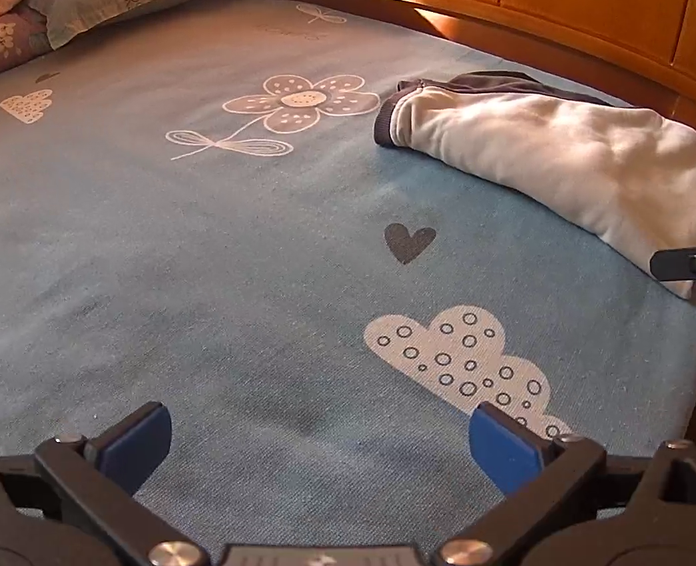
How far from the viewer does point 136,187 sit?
1.242ft

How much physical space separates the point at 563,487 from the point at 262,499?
167 millimetres

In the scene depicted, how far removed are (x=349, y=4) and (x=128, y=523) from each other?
0.857 m

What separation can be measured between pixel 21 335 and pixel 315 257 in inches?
7.90

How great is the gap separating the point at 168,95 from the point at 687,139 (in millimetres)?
562

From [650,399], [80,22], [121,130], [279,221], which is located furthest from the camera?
[80,22]

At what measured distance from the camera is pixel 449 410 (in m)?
0.250

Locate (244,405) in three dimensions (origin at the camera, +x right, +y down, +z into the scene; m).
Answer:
(-0.053, 0.063, 0.245)

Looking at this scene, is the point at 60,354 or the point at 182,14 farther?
the point at 182,14

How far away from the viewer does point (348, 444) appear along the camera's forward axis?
0.235 metres

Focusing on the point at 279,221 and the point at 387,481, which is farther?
the point at 279,221

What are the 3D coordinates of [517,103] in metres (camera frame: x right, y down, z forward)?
(0.154, -0.161, 0.409)

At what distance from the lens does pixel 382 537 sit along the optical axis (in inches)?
7.90

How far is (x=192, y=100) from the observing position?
50.2cm

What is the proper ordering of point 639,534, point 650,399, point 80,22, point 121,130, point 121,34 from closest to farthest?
point 639,534 < point 650,399 < point 121,130 < point 80,22 < point 121,34

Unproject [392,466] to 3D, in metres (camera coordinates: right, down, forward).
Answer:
(0.022, 0.088, 0.227)

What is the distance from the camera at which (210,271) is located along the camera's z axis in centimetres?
31.2

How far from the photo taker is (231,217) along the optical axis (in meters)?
0.353

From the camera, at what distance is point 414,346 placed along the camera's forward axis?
27.7cm

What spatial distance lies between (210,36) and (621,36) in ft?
1.930

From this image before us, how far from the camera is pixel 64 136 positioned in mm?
448

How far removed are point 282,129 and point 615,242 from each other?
0.310 meters

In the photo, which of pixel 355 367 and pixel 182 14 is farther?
pixel 182 14
